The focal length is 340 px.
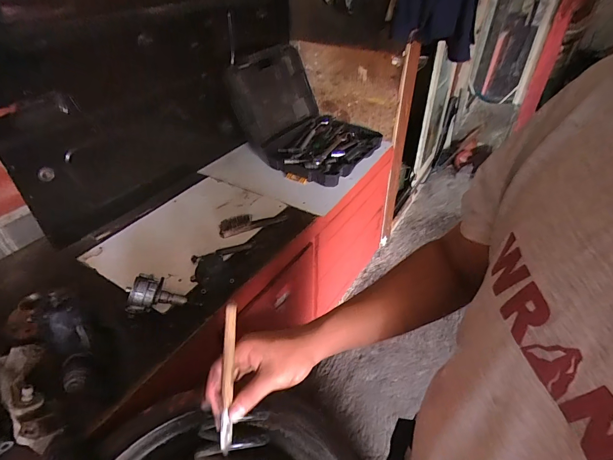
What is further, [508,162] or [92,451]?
[92,451]

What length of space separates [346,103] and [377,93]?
152 millimetres

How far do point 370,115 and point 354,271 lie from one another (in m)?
0.75

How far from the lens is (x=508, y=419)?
23.4 cm

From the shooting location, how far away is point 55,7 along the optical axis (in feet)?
2.26

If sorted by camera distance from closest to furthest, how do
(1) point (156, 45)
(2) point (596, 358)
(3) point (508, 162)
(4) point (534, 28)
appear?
(2) point (596, 358)
(3) point (508, 162)
(1) point (156, 45)
(4) point (534, 28)

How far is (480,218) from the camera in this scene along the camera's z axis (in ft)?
1.07

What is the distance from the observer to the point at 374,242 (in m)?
1.82

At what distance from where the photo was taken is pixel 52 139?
84.9 centimetres

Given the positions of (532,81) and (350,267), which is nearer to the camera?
(350,267)

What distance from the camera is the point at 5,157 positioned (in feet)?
2.62

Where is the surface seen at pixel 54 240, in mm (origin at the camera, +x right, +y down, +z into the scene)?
(-742, 32, 1012)

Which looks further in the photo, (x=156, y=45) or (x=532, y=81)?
(x=532, y=81)

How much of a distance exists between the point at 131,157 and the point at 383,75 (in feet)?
3.26

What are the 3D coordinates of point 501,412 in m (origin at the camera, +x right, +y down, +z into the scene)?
(0.136, 0.127, 0.239)

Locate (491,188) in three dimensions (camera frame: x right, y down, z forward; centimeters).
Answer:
(16.2, -3.6, 30.0)

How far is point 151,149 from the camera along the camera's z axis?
1.23m

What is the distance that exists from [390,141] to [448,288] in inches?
46.84

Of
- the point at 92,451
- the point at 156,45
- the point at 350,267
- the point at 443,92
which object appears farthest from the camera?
the point at 443,92

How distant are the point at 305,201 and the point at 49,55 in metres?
0.78

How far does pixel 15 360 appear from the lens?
2.213 feet

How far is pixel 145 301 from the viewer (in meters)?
0.77

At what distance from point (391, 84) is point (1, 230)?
4.385 feet
